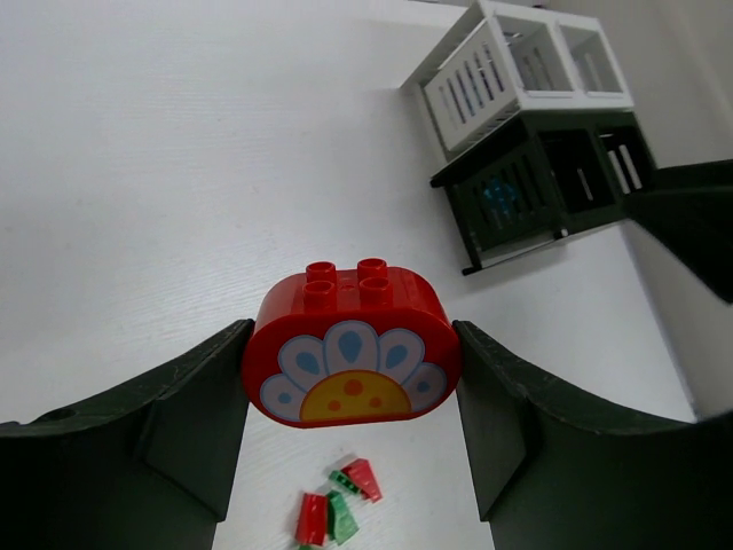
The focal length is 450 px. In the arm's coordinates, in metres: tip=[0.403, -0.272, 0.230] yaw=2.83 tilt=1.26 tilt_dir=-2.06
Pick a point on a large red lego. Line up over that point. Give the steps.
Large red lego: pixel (352, 346)
Going straight down, the gripper lands at: (352, 330)
Error right in the image ≈ -0.011 m
Error up in the image ≈ -0.011 m
Image right, in the arm's axes = (cos(yaw), sin(yaw)) = (cos(2.83), sin(2.83)) = (-0.952, 0.307)
Image up, in the arm's axes = (-sin(yaw), cos(yaw)) = (-0.307, -0.952)
Move = error right × image right + error up × image up = -0.011 × (-0.952, 0.307) + (-0.011) × (-0.307, -0.952) = (0.014, 0.007) m
New position = tip + move = (0.403, -0.272) + (0.014, 0.007) = (0.417, -0.265) m
Distance to move = √(0.014² + 0.007²) = 0.016 m
Lined up before the move (within 0.02 m)? 0.016 < 0.02, so yes
